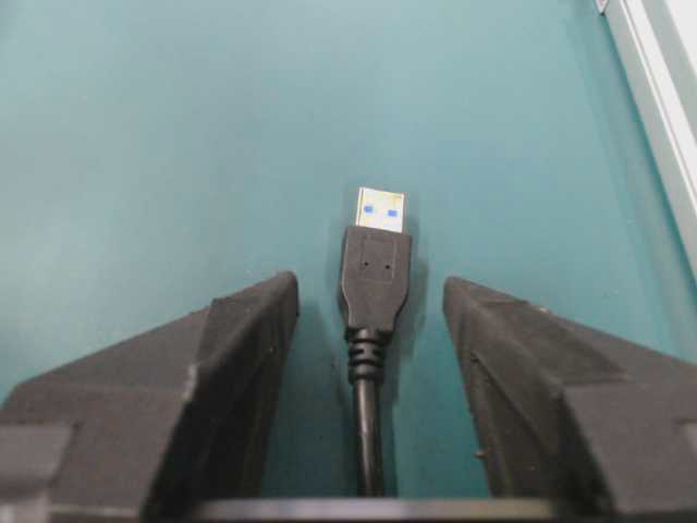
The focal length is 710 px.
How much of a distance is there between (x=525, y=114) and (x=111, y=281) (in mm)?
108

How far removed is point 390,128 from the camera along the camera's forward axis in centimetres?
17.5

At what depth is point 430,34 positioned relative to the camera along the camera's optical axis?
0.624ft

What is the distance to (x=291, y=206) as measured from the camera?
0.534ft

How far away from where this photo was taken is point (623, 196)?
17.0 cm

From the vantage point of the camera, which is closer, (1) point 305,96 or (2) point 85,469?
(2) point 85,469

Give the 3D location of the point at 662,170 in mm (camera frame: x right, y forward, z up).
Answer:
(78, 172, 25)

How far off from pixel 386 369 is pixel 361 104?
2.75 inches

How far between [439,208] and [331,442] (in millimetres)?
60

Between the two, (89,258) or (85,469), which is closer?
(85,469)

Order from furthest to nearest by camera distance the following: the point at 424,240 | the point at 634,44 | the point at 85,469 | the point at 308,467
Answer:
the point at 634,44, the point at 424,240, the point at 308,467, the point at 85,469

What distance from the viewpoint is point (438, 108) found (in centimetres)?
17.9

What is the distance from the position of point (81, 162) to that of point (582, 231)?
11.8 centimetres

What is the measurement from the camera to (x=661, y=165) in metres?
0.17

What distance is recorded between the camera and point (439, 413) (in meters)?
0.14

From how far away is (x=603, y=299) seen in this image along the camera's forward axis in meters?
0.16

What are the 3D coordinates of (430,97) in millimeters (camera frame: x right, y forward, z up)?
(22, 180, 44)
